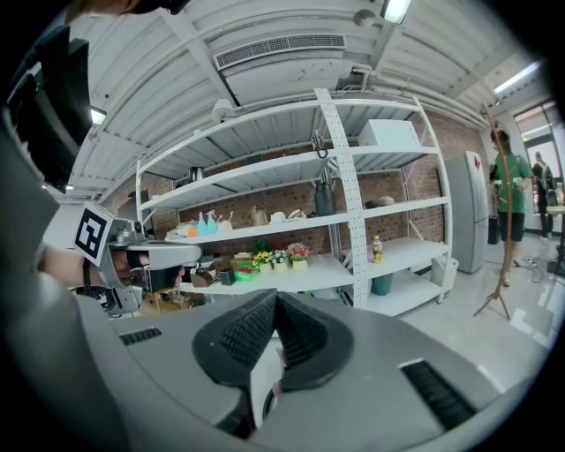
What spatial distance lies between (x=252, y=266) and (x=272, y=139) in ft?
4.15

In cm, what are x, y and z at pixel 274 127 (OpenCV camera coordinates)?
(-3.6, -85.5, 100.2)

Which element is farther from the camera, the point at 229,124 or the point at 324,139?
the point at 324,139

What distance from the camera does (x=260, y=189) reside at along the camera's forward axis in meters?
1.43

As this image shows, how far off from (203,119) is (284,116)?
132.3 centimetres

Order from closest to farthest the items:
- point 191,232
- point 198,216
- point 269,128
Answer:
point 269,128, point 191,232, point 198,216

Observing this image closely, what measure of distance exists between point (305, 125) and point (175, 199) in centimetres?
137.5

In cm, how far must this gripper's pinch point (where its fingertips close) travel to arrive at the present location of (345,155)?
92.7

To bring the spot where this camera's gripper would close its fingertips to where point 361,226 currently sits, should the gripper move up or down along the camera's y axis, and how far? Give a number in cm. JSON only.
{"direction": "up", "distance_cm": 5.2}

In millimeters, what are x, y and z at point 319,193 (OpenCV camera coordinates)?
(262, -214, 844)

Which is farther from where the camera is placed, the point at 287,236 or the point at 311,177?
the point at 287,236

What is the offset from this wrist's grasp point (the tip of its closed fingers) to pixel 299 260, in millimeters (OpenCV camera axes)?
(179, 237, 986)

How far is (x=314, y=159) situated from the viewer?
0.78 meters

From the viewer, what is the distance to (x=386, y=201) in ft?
2.61

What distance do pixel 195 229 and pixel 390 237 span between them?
2152 mm

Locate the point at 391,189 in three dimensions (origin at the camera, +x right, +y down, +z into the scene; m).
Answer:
(1.351, -0.446, 1.300)

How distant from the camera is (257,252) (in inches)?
50.90

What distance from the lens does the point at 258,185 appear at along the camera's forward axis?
1.38 meters

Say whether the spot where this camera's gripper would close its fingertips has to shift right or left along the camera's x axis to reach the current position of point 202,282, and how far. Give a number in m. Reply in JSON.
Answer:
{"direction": "left", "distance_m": 0.620}

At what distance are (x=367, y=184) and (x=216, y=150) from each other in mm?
1689

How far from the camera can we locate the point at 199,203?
1.57 meters

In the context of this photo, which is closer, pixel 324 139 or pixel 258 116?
pixel 258 116

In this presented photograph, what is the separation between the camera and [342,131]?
2.420 feet

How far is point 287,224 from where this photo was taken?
0.83m

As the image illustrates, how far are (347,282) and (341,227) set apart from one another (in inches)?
29.69

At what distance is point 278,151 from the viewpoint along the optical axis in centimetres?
141.6

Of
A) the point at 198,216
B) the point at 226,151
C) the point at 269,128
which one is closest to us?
the point at 269,128
